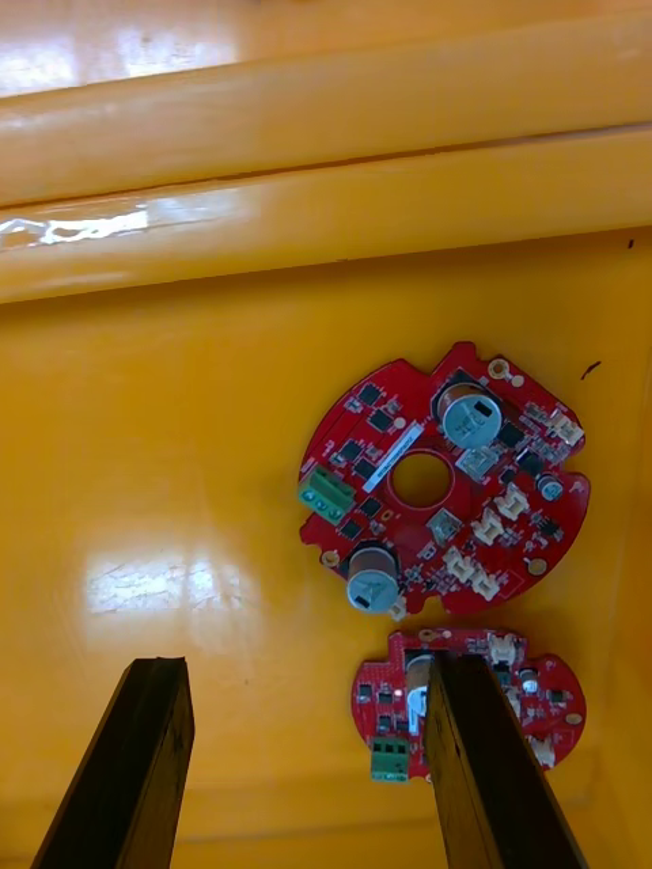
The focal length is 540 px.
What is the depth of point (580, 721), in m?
0.207
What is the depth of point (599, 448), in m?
0.177
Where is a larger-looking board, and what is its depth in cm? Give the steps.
Location: (442, 482)
Endpoints: (332, 570), (556, 399)
Size in the image = √((556 - 332)² + (570 - 399)²) = 282 px
Actual size ≈ 9.2 cm
Depth = focal length · actual size / size in the image = 540 · 9.2 / 282 = 17.6 cm
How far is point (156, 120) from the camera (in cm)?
8.3
